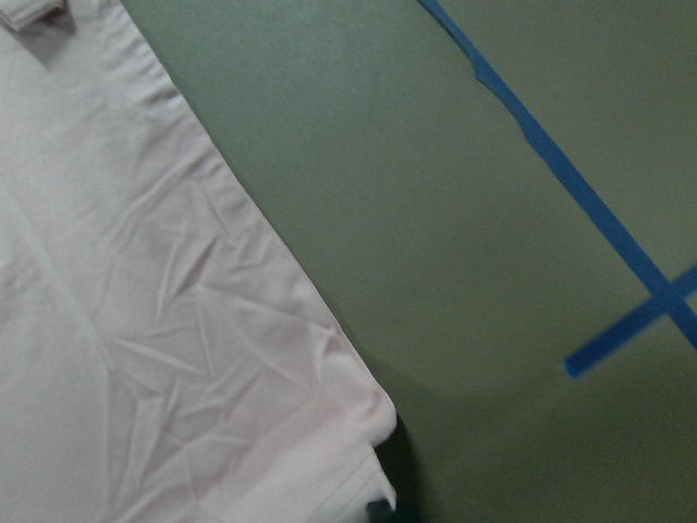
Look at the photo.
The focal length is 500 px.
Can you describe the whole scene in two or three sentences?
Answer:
A pale pink, wrinkled piece of fabric, possibly a garment, lies across the left side of a dull green surface. On the right, strips of blue tape cross one another on the surface. A small dark object is partly visible at the bottom edge, near the fabric's corner.
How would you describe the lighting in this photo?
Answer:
Dim and uneven
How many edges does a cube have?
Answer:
Twelve edges
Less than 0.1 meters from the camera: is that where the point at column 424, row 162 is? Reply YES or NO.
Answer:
NO
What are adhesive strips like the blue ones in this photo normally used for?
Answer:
Tape like this is normally used for marking out or masking areas on a surface.
